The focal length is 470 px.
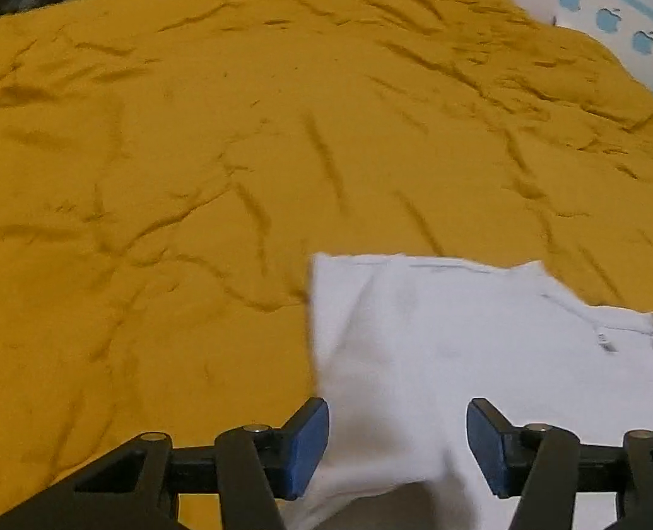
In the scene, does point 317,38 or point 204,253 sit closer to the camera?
point 204,253

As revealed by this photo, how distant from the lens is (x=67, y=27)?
54.2cm

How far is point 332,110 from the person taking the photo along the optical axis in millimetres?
554

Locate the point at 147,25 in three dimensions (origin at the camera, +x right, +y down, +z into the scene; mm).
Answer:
(-288, -370, 623)

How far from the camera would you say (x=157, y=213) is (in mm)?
328

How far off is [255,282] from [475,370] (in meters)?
0.16

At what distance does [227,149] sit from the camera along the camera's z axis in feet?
1.37

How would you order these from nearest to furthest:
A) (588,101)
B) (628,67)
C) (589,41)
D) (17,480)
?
(17,480), (588,101), (589,41), (628,67)

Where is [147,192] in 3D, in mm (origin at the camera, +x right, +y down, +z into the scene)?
(-139, -57, 341)

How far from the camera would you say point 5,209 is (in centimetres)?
27.8

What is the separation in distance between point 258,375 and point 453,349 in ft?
0.43

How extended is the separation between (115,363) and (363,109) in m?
0.47

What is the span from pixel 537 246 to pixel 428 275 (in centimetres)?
17.3

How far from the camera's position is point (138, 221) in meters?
0.32

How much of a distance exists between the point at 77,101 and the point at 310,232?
0.30 metres

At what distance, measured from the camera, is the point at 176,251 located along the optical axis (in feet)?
1.02

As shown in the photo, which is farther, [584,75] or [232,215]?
[584,75]

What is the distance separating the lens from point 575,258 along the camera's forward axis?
0.45 m

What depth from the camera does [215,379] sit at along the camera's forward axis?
0.24 m

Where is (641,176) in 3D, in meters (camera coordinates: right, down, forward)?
(0.661, -0.203, 0.823)

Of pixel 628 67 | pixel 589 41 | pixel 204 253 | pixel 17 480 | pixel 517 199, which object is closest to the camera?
pixel 17 480

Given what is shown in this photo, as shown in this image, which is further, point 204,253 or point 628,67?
point 628,67

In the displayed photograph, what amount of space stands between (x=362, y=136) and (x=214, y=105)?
16.9 centimetres
